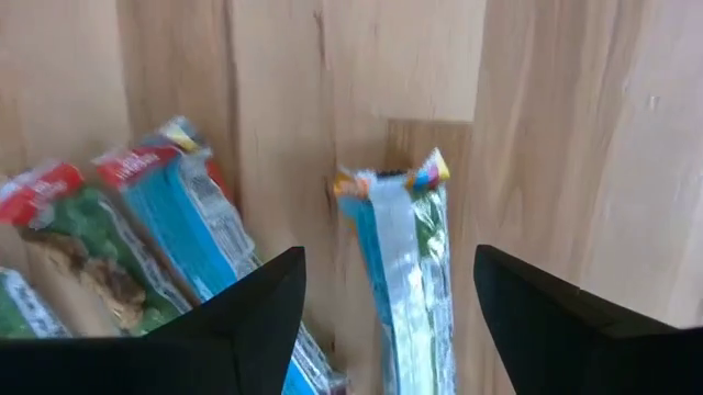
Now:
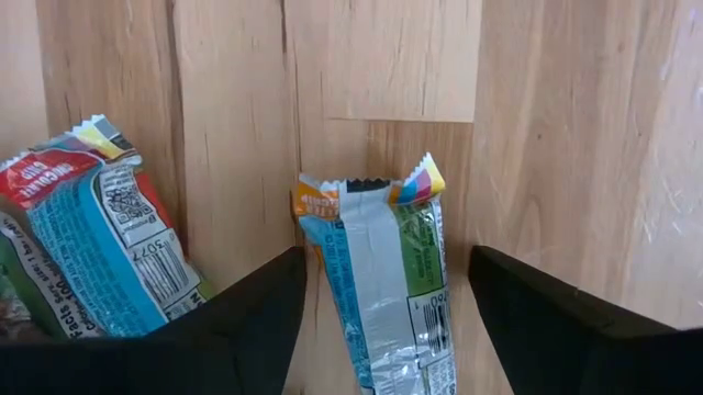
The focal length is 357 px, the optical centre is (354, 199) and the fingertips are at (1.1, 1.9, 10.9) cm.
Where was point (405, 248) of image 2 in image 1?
[417, 222]
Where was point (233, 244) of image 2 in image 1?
[279, 217]
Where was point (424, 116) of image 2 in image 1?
[434, 117]
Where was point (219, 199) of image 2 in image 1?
[268, 181]
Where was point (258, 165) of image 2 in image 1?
[300, 154]
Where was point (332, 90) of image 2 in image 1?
[360, 96]
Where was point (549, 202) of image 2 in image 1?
[530, 186]
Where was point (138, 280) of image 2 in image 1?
[215, 244]
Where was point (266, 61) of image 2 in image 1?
[306, 71]
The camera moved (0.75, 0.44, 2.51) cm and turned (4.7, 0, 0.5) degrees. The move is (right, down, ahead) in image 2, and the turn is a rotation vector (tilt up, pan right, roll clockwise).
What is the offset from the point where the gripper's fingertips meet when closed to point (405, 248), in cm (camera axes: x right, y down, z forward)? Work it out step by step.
Match in image 1: (417, 222)
Lens distortion: small
Without the rotation = (417, 222) rotated by (-4.7, 0, -0.5) degrees = (418, 251)
Disparity in x = 418 - 405 = 13 px
Pixels from centre = 418 - 354 = 64 px
Depth = (focal length · move right - pixels from centre · move ahead) / disparity = (357 · 0.75 - 64 · 2.51) / 13 = (267.75 - 160.64) / 13 = 107.11 / 13 = 8.2 cm
Right of the camera = (x - centre x) · depth / focal length = (405 - 354) · 8.2 / 357 = 1.2 cm
Down from the camera = (y - centre y) · depth / focal length = (248 - 199) · 8.2 / 357 = 1.1 cm
From the fingertips = (right, down, depth) - fingertips = (1.2, 1.1, 8.2) - (1.1, 1.9, 10.9) = (0.1, -0.8, -2.7) cm
Would closing now pinch that exact spot? maybe
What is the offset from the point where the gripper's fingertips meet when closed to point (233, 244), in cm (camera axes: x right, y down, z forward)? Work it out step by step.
Match in image 1: (279, 217)
Lens distortion: small
Without the rotation = (279, 217) rotated by (-4.7, 0, -0.5) degrees = (279, 247)
Disparity in x = 279 - 233 = 46 px
Pixels from centre = 279 - 354 = -75 px
Depth = (focal length · move right - pixels from centre · move ahead) / disparity = (357 · 0.75 - (-75) · 2.51) / 46 = (267.75 - (-188.25)) / 46 = 456 / 46 = 9.9 cm
Right of the camera = (x - centre x) · depth / focal length = (233 - 354) · 9.9 / 357 = -3.4 cm
Down from the camera = (y - centre y) · depth / focal length = (244 - 199) · 9.9 / 357 = 1.2 cm
From the fingertips = (right, down, depth) - fingertips = (-3.4, 1.2, 9.9) - (1.1, 1.9, 10.9) = (-4.5, -0.7, -1.0) cm
Would closing now pinch that exact spot? maybe
